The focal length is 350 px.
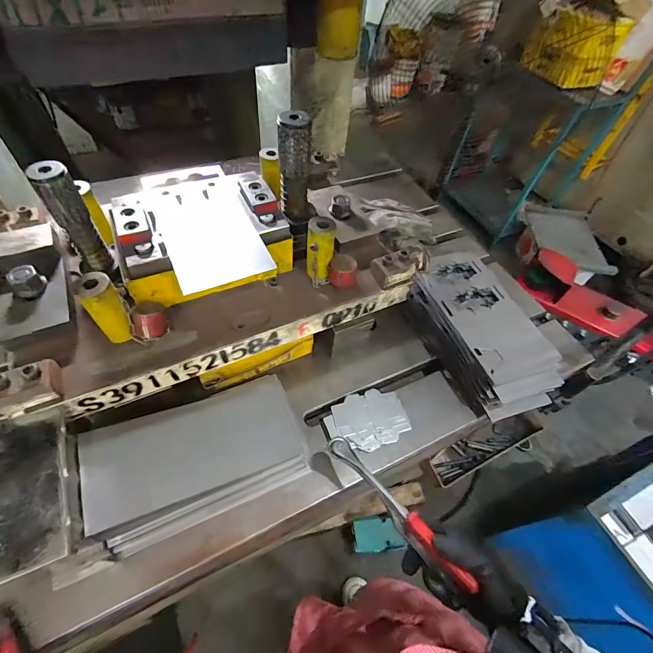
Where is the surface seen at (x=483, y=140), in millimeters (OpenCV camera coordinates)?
(999, -1184, 2254)

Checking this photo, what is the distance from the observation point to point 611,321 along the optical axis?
106.9 centimetres

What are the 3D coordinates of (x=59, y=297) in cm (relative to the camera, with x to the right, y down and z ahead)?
(-38.2, -4.1, 50.6)

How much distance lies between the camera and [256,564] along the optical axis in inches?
47.34

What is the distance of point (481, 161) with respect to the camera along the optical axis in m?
2.342

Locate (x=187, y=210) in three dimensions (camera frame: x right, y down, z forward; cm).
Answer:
(-20.6, -17.2, 52.6)

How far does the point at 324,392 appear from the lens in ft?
2.010

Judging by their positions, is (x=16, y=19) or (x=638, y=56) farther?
(x=638, y=56)

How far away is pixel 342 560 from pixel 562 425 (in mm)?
1317

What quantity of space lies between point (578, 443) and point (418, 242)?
1616 mm

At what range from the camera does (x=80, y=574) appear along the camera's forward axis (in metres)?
0.437

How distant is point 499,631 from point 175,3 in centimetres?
62.8

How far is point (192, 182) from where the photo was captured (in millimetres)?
555

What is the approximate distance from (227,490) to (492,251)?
2.615 metres

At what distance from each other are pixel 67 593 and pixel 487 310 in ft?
2.361

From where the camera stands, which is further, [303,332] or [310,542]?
[310,542]

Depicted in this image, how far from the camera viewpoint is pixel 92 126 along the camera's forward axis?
1.811 meters

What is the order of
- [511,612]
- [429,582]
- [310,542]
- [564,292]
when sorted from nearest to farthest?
[511,612] → [429,582] → [564,292] → [310,542]

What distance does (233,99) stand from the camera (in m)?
1.610

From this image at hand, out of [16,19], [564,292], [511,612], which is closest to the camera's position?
[16,19]

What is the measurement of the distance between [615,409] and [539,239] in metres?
1.254

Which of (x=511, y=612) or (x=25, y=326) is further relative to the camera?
(x=25, y=326)

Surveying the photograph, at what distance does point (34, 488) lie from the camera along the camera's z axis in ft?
1.229
